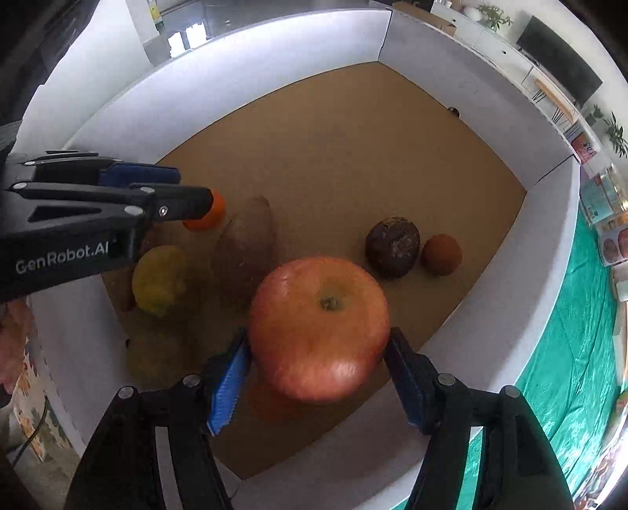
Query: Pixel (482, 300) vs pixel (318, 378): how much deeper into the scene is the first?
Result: Subtracting the depth of pixel (318, 378) from that of pixel (482, 300) gives 6.2 centimetres.
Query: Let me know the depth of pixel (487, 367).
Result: The z-distance from the camera to pixel (487, 367) is 8.6 centimetres.
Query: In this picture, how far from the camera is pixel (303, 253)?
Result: From where the picture was taken, pixel (303, 253) is about 17.6 centimetres away.
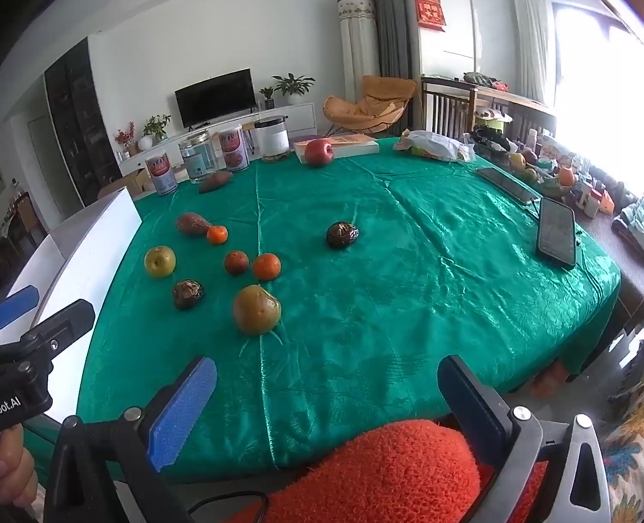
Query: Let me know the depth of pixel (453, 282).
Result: The z-distance from the camera to pixel (453, 282) is 28.3 centimetres.
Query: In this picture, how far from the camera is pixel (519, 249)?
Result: From where the picture was taken, pixel (519, 249) is about 31.4 centimetres away.
